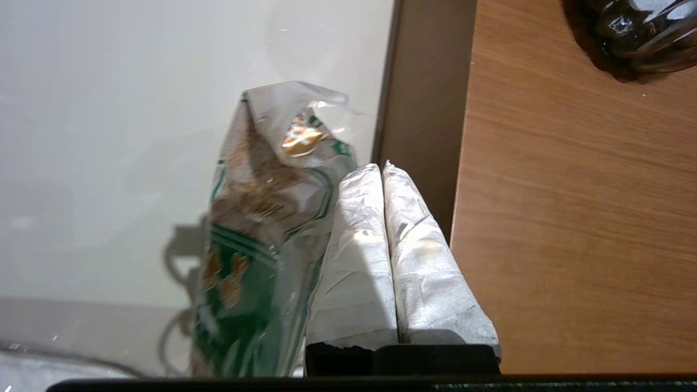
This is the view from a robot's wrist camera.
What's the z-distance of point (36, 369) from the camera? Reply in plain English. -> The camera sees point (36, 369) at a depth of 19.1 centimetres.
the depth at point (41, 362)? Reply in plain English. -> Point (41, 362) is at a depth of 19.2 centimetres.
From the camera, how far is point (187, 272)? Reply in plain English. -> Point (187, 272) lies at roughly 21.7 centimetres from the camera.
How far apart are point (36, 369) and point (187, 272) in real space, point to point? Reply in plain English. -> From point (36, 369) to point (187, 272) it is 9.0 centimetres.
Next, the distance between point (41, 362) and point (174, 333). Reply in plain English. -> The 3D distance between point (41, 362) and point (174, 333) comes to 6.8 centimetres.
Estimate how far from the lens point (174, 333) is. Reply in plain English. -> The depth of point (174, 333) is 21.0 centimetres.
